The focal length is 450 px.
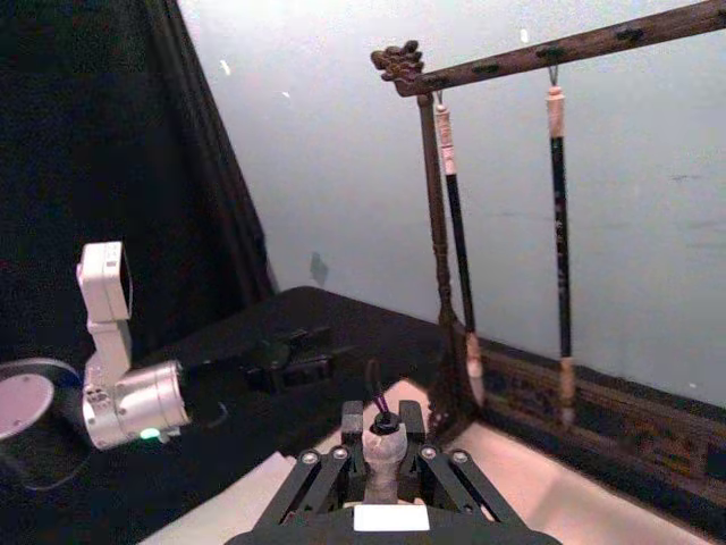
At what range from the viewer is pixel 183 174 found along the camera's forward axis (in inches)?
36.94

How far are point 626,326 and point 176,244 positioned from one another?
835mm

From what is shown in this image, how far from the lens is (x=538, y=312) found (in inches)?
21.22

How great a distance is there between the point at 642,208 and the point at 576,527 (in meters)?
0.279

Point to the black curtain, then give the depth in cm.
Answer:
(92, 114), 82.1 cm

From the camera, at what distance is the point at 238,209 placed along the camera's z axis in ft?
3.236

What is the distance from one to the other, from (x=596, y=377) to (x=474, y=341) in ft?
0.715

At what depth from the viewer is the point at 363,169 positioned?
675 mm

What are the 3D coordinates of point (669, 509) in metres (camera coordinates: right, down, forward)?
(0.233, 0.178, 0.334)

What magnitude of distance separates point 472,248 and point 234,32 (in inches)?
22.63

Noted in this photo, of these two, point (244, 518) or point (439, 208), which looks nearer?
point (439, 208)

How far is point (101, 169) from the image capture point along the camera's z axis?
84.1 cm

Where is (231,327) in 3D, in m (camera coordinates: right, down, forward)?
(-0.237, 0.101, 0.824)

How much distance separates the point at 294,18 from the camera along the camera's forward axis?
654 millimetres

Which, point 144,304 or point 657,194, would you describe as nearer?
point 657,194

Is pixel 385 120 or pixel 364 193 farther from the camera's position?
pixel 364 193

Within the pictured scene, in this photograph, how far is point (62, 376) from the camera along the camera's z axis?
1.241ft

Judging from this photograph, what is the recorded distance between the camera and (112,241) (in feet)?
2.851
